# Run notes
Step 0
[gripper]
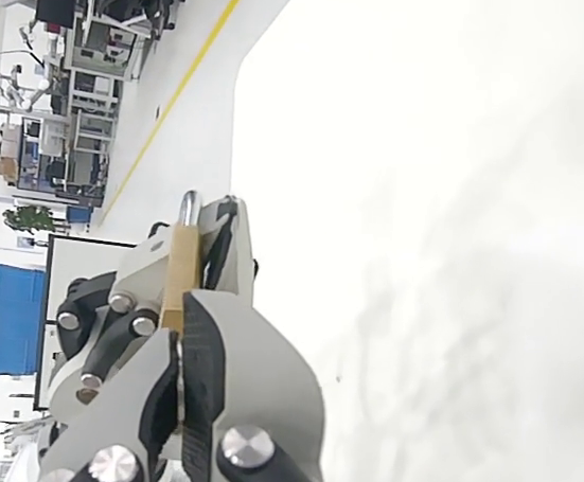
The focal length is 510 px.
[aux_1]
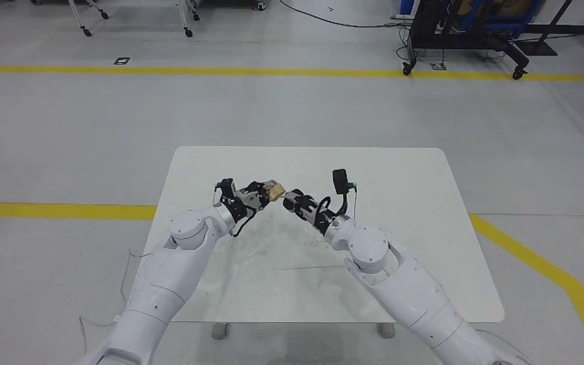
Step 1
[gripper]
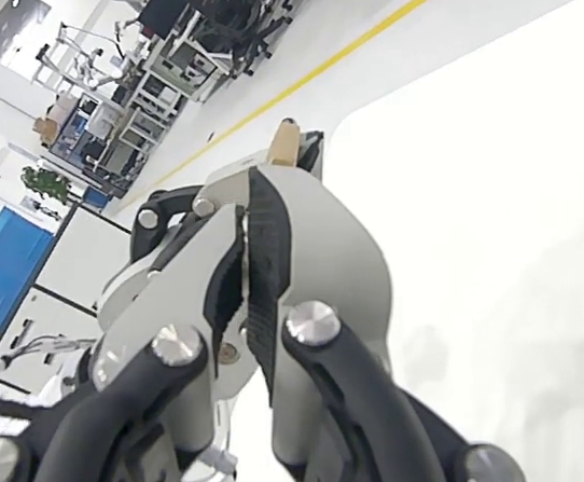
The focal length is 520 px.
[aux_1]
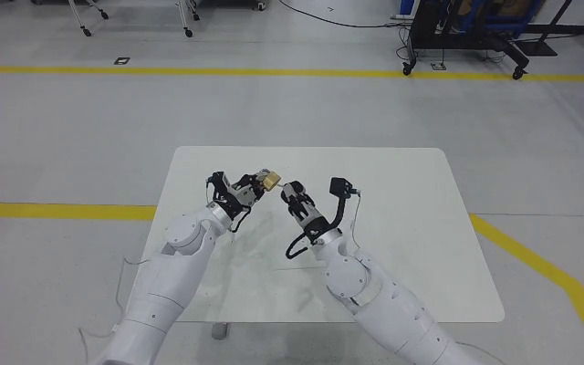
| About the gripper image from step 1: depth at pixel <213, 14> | 391.5 cm |
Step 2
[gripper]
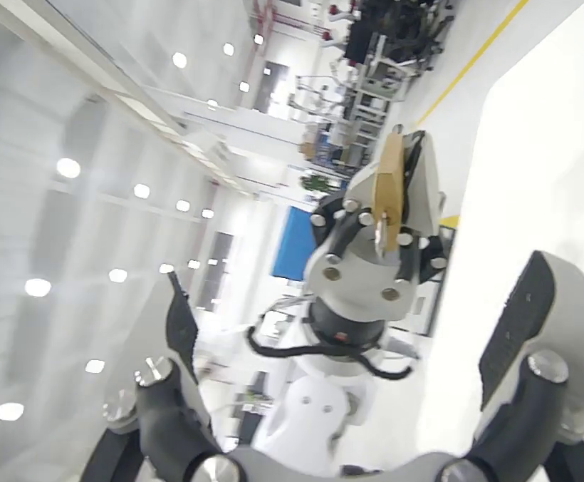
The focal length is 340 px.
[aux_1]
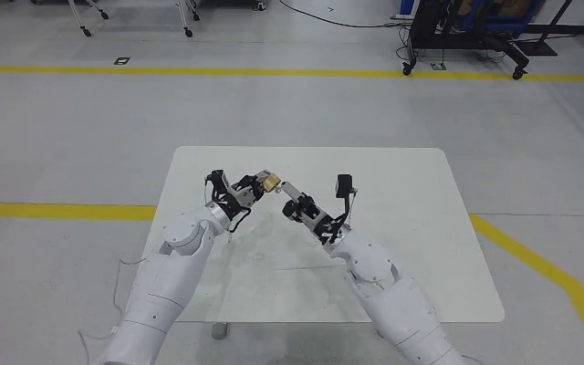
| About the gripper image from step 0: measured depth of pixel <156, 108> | 416.1 cm |
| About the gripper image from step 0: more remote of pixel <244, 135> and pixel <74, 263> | pixel <74, 263> |
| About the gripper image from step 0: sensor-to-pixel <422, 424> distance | 29.3 cm |
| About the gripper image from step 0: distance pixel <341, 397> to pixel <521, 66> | 21.5 cm |
